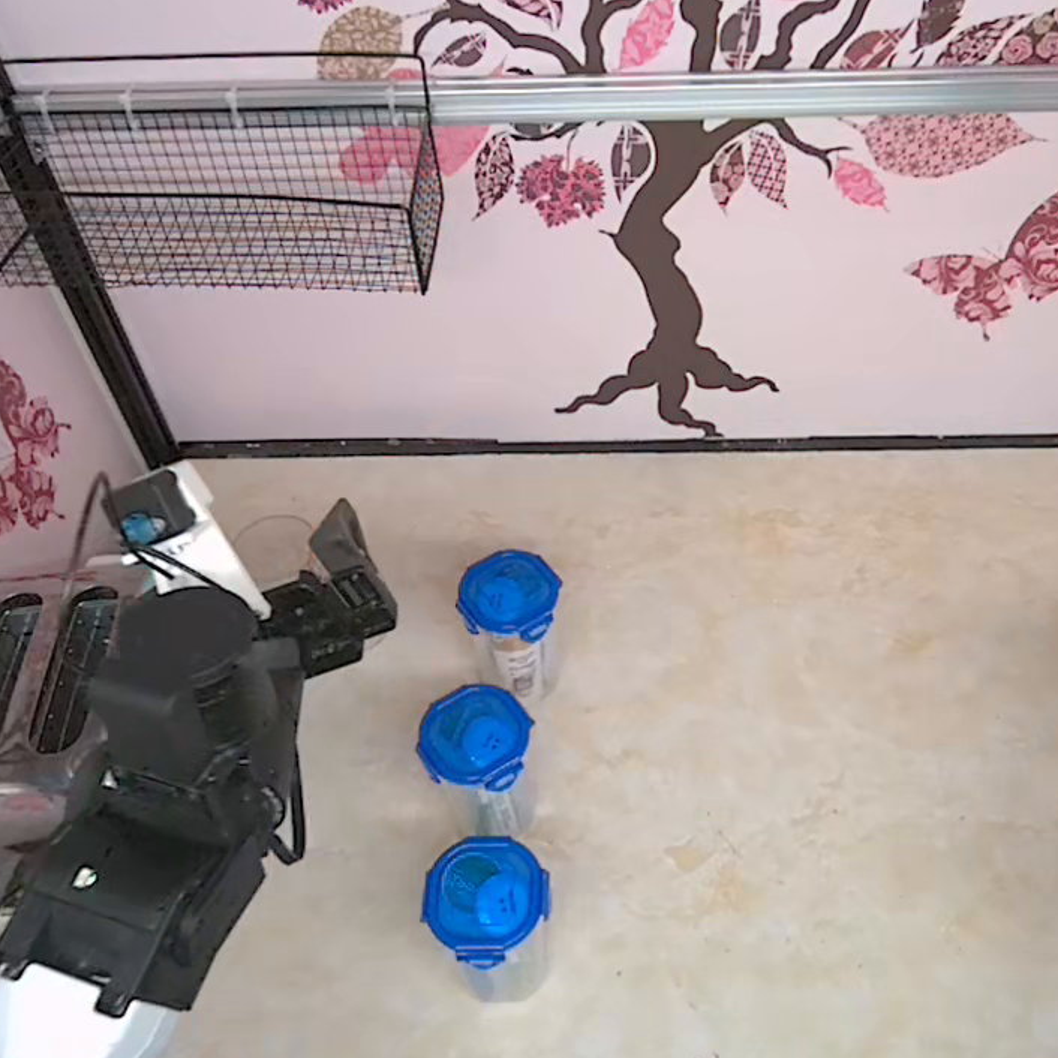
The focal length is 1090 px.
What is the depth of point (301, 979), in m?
0.870
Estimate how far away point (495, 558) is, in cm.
95.5
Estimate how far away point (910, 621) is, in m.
1.091
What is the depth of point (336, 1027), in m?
0.849
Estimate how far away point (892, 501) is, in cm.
119.1
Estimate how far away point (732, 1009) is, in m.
0.856
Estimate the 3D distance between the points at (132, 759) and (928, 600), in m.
0.814
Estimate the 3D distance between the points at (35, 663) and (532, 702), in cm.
40.8
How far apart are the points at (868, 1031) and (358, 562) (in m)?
0.553
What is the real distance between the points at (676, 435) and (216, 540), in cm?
77.6
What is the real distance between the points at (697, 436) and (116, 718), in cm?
89.6
